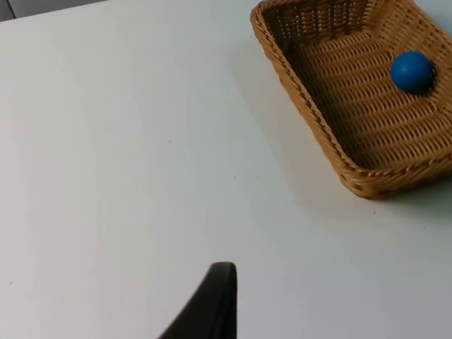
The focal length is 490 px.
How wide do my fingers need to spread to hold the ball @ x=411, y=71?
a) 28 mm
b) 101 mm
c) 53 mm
c
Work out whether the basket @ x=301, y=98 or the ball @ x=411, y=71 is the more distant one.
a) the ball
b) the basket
a
